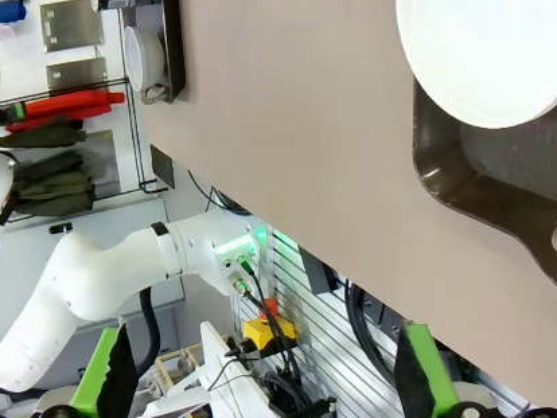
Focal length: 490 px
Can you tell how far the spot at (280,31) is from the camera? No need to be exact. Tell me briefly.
Approximately 465 mm.

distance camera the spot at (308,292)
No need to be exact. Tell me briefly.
857 mm, roughly.

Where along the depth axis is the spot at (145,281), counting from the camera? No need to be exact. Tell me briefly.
887 mm, roughly.

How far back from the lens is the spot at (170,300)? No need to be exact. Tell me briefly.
About 4470 mm.

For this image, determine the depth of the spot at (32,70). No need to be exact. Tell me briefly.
About 3223 mm from the camera.

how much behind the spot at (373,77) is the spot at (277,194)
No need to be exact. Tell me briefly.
Around 186 mm deeper.

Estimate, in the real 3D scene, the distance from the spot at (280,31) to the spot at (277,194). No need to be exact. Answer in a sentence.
It's about 182 mm.

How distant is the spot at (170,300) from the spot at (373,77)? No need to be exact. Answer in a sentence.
It comes to 4356 mm.

